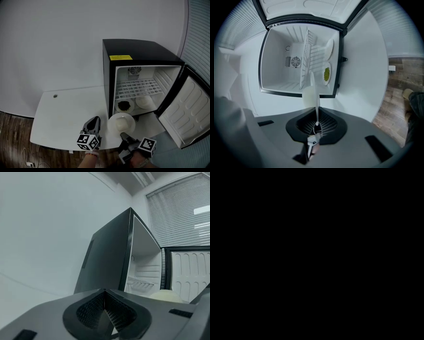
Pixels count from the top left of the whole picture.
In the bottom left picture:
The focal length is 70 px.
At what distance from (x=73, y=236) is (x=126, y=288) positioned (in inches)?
21.24

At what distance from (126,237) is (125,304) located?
18.9 cm

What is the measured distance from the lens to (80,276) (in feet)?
1.366

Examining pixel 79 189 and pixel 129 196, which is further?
pixel 129 196

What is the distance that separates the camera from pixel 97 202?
0.655 meters

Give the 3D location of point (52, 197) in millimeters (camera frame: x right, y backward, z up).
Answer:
(-423, -393, 467)

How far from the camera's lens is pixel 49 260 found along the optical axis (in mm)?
378

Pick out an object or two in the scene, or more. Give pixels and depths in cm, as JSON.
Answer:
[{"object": "fridge", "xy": [114, 254], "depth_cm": 23.3}]

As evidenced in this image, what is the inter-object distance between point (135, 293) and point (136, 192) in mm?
1834

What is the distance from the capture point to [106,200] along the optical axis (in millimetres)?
744

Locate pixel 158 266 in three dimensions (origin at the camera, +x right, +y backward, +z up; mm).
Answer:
(365, -429, -74)

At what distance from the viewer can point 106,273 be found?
231mm

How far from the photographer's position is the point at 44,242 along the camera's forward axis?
36.9cm

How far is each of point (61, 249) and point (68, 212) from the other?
0.985 ft

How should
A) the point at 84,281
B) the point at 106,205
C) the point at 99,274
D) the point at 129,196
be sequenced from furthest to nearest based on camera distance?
the point at 129,196
the point at 106,205
the point at 84,281
the point at 99,274

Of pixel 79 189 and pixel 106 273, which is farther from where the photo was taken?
pixel 79 189

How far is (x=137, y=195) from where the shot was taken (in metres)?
1.116

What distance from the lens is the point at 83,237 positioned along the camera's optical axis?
0.525m
